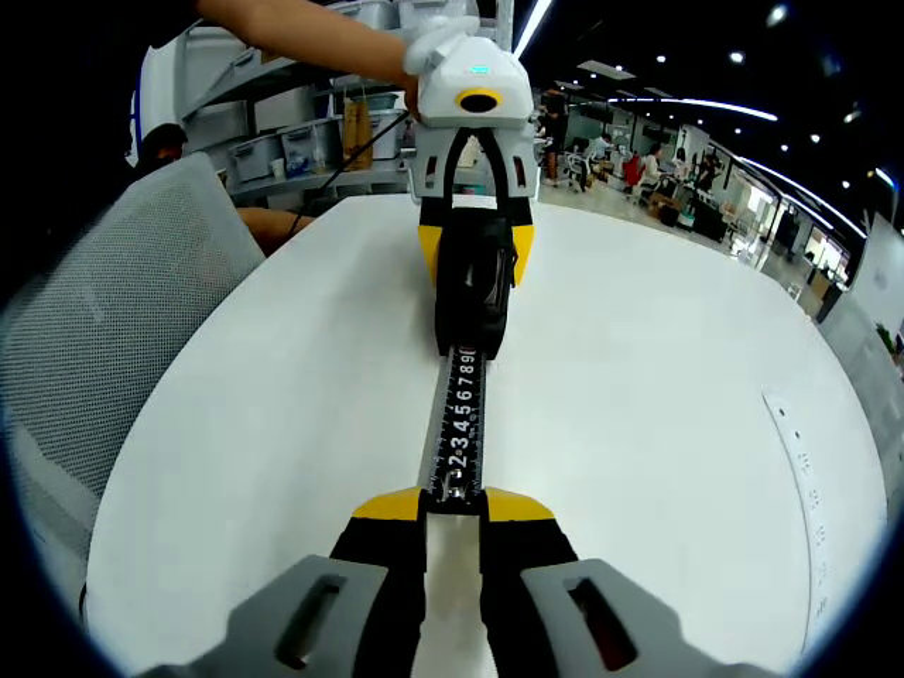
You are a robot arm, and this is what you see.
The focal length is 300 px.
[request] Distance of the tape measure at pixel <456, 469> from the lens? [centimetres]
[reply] About 12.8 cm.
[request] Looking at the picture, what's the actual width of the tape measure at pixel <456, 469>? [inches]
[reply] The tape measure at pixel <456, 469>: about 0.8 in.
